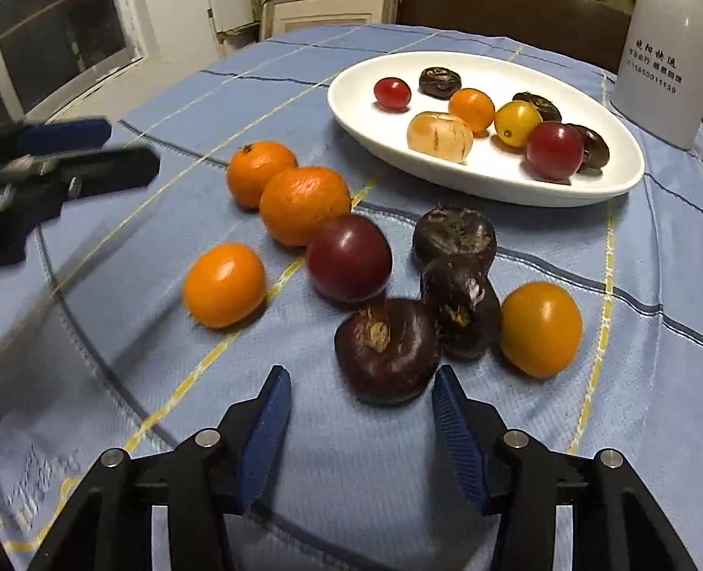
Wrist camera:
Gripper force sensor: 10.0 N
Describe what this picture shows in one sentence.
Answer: Black gripper fingers reach toward small orange, red and dark brown fruit-like items on a blue cloth, with a white oval plate holding more of them behind.
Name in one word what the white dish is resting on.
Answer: Tablecloth
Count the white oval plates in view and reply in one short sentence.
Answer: There is one white oval plate.
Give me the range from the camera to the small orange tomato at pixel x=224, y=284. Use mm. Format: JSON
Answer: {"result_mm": 137}
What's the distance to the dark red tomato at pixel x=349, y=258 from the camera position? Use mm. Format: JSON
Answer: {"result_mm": 136}
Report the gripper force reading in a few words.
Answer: 10.0 N
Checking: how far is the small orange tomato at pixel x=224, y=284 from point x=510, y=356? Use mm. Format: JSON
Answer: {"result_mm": 120}
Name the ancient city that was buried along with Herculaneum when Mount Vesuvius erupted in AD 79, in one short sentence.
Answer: The city was Pompeii.
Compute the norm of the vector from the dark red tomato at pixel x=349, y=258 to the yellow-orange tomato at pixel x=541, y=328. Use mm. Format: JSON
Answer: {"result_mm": 79}
